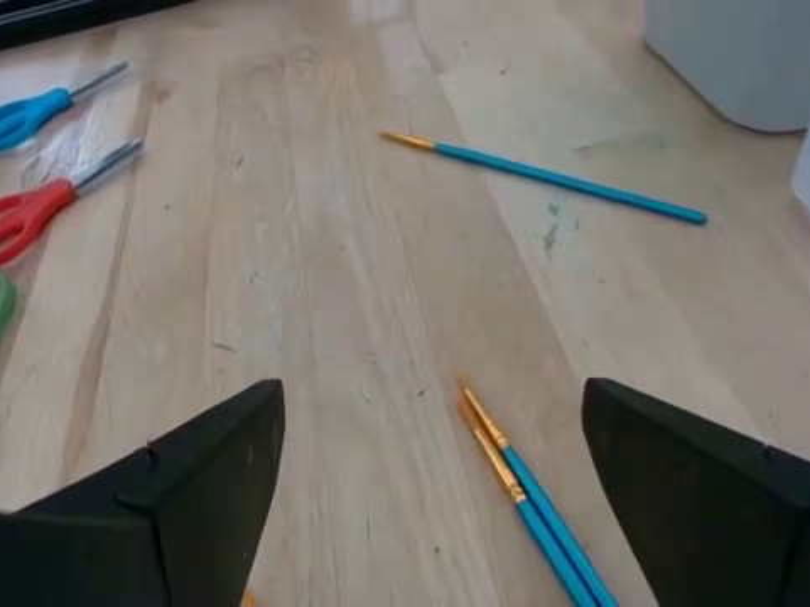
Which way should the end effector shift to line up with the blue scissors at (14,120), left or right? Confirmed: left.
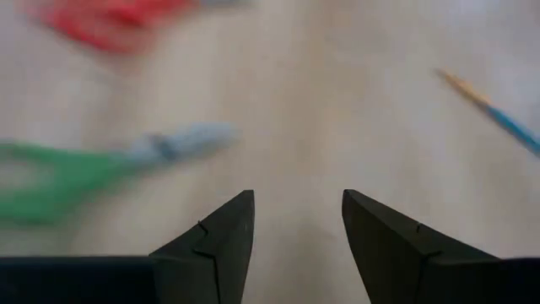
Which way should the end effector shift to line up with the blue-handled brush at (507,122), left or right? Confirmed: right.
